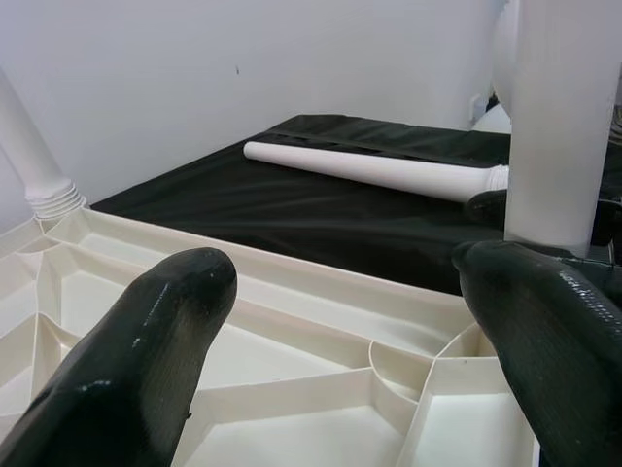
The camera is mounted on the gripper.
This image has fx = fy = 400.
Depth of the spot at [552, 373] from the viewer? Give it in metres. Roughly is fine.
0.07 m from the camera.
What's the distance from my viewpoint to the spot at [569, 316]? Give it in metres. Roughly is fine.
0.06 m from the camera.
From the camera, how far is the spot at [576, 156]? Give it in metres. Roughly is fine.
It's about 0.18 m away.
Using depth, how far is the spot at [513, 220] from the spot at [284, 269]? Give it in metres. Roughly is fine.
Around 0.18 m.
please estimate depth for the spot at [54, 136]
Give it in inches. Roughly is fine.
Its depth is about 18 in.
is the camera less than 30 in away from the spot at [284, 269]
Yes
